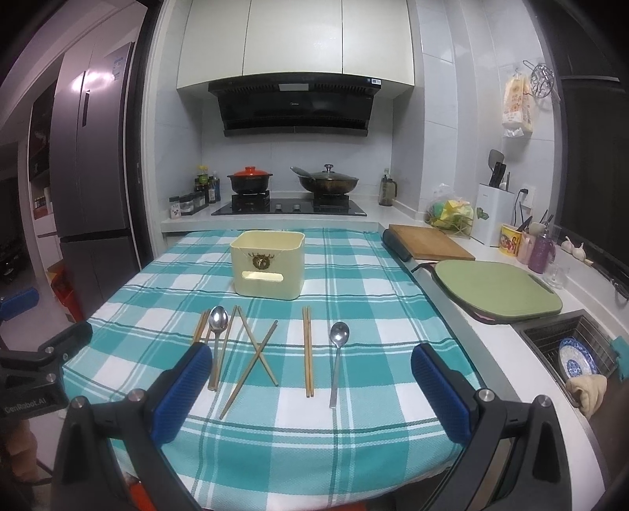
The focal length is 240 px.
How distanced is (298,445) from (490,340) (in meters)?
0.343

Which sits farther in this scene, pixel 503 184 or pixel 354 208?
pixel 354 208

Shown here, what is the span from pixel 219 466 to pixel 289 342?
0.253 metres

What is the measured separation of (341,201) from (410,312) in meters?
0.840

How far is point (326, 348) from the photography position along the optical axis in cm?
41.4

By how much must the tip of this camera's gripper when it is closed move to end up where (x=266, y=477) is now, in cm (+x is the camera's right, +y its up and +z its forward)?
(-5.2, -20.2, 7.2)

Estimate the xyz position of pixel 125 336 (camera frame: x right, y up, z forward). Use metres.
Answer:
(-0.389, -0.135, 0.387)

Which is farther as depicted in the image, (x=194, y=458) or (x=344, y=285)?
(x=344, y=285)

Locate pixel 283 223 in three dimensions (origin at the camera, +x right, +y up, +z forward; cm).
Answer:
(-11.6, 20.7, 101.5)

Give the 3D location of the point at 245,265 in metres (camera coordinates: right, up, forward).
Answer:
(-0.144, 0.014, 0.525)

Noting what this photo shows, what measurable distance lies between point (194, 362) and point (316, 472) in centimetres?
23.7

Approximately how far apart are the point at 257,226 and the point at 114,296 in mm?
656

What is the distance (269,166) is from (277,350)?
4.343 ft

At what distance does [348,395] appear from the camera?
0.318m

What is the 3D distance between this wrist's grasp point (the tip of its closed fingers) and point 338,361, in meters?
0.279

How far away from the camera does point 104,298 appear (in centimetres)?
112.8

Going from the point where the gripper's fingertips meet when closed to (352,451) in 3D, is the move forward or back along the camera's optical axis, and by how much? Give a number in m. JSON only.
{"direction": "forward", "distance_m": 0.106}

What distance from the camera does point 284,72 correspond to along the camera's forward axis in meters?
0.877

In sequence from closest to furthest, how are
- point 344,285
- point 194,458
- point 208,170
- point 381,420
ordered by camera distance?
point 194,458, point 381,420, point 344,285, point 208,170

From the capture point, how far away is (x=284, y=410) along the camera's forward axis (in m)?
0.291

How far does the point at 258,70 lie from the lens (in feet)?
2.810

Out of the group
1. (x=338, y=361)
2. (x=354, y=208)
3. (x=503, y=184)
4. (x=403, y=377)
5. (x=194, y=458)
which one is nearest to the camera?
(x=194, y=458)

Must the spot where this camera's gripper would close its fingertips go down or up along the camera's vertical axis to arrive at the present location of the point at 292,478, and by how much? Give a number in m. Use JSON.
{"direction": "down", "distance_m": 0.203}

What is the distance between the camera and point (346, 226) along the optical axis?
101.6cm

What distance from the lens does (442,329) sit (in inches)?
17.53

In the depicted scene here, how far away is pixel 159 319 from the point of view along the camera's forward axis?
454mm

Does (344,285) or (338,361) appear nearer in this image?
(338,361)
